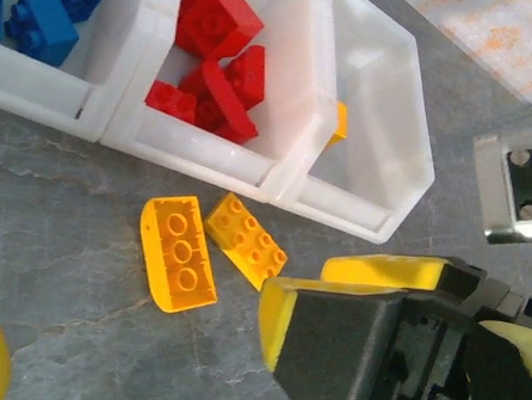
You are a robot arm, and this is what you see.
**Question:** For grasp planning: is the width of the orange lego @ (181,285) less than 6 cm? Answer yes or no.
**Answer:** yes

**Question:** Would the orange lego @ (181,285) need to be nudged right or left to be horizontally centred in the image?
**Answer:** right

